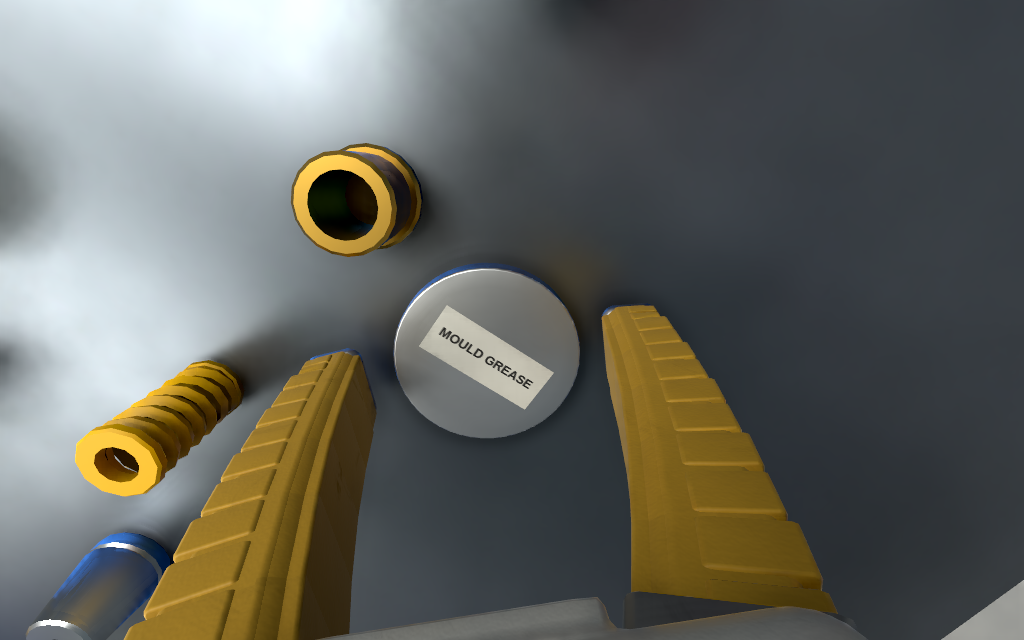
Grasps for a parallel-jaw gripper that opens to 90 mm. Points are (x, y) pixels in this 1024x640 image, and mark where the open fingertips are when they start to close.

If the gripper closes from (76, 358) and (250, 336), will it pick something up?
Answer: No

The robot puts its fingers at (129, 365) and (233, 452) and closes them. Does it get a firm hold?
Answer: Yes

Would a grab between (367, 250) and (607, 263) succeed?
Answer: No

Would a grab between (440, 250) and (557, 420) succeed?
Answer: Yes

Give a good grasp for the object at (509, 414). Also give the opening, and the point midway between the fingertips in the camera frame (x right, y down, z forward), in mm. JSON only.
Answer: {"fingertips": [[375, 349], [598, 350]], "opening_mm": 90, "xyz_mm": [-9, 12, 180]}

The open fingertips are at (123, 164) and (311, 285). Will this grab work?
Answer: No

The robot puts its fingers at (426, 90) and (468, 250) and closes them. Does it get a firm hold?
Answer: No

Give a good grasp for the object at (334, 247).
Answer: [[344, 114], [399, 269]]

